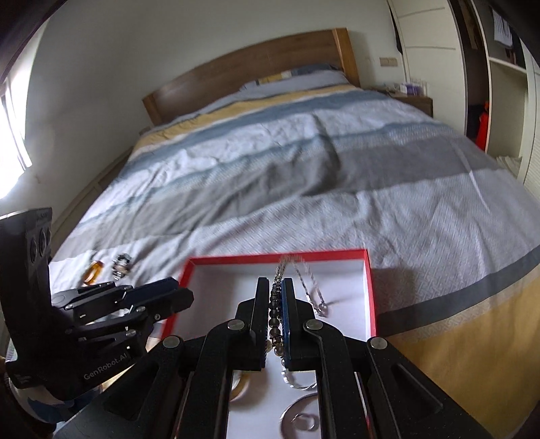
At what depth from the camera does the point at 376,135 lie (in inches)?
16.23

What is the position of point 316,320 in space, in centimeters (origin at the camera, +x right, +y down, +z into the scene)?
(1.7, 3.8, 8.0)

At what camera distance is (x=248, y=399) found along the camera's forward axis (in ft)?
0.481

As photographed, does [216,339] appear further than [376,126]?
No

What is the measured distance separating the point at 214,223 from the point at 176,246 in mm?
82

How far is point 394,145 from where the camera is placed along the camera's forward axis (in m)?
0.360

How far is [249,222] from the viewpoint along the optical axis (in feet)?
0.988

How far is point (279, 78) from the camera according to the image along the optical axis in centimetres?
124.4

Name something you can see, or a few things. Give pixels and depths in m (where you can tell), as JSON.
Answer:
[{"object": "silver chain necklace", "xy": [312, 287]}, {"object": "amber bangle", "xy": [93, 272]}, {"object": "dark bead strand", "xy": [274, 314]}, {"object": "nightstand", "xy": [410, 95], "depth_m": 1.067}]

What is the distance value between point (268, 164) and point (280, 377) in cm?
38.8

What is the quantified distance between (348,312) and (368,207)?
0.145 meters

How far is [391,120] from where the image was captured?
0.458 metres

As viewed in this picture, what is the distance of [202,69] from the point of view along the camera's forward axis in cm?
124.7

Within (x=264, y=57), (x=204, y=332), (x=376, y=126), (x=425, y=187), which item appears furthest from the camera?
(x=264, y=57)

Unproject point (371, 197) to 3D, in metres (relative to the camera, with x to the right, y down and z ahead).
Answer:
(0.136, -0.047, 0.272)

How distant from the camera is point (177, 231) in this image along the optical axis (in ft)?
1.204

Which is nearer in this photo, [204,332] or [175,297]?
[175,297]

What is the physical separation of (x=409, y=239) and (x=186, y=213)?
1.291 ft
